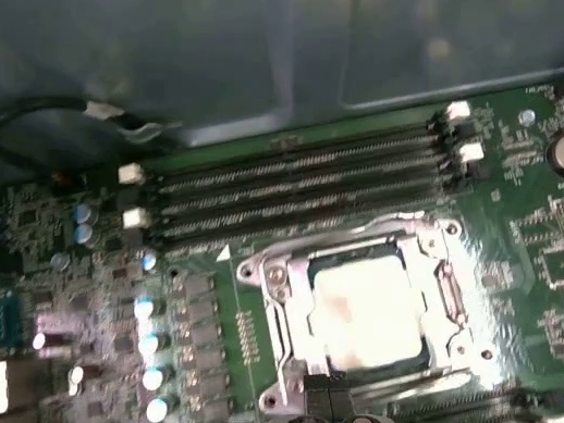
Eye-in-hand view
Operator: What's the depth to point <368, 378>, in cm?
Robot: About 17.5 cm
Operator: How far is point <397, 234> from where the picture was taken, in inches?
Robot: About 7.4 in
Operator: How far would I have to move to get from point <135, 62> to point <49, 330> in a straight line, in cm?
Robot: About 12.2 cm
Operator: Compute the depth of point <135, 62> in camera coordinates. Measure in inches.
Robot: About 5.8 in
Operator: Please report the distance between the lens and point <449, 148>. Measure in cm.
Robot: About 19.5 cm
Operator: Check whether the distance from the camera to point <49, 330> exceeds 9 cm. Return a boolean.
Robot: True
